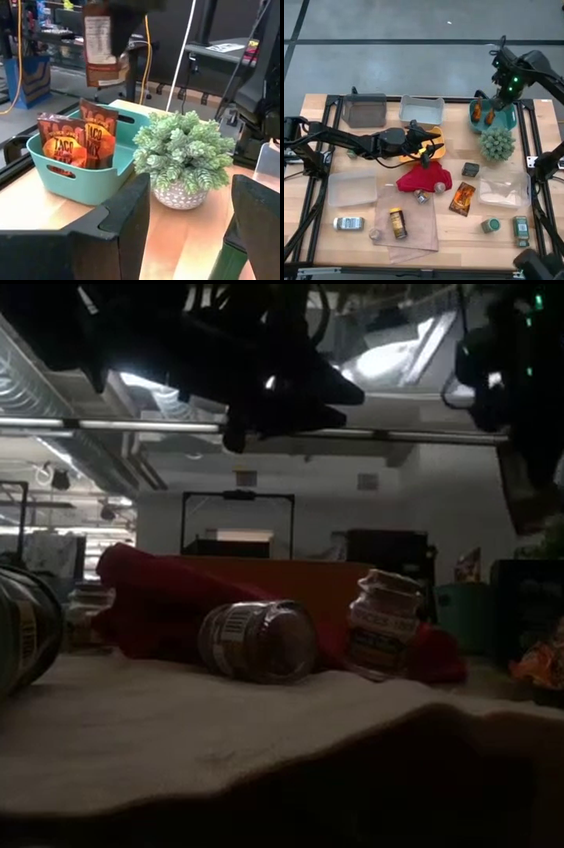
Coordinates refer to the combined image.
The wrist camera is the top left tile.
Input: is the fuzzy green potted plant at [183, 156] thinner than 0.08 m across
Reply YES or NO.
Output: NO.
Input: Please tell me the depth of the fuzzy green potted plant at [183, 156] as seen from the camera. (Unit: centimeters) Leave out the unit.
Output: 32.7
